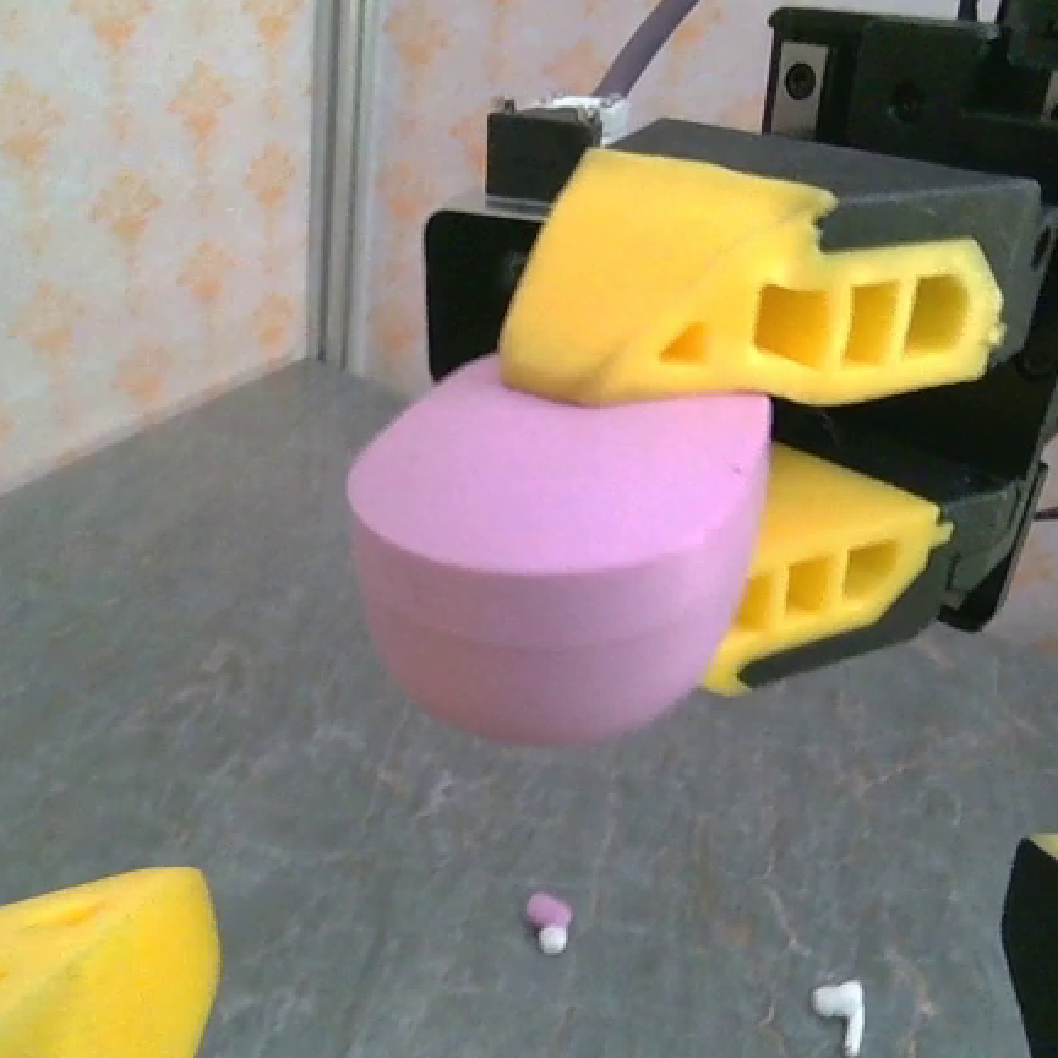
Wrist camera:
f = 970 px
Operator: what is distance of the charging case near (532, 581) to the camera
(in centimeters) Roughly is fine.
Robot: Approximately 8 cm.
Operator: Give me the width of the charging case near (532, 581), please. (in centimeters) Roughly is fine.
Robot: Probably around 4 cm.
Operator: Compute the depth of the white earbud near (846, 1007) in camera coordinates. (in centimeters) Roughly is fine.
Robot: Close to 43 cm.
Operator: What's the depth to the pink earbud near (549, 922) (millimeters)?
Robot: 436 mm, roughly.
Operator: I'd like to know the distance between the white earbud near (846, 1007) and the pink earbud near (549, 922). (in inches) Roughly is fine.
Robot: About 5 in, straight-line.
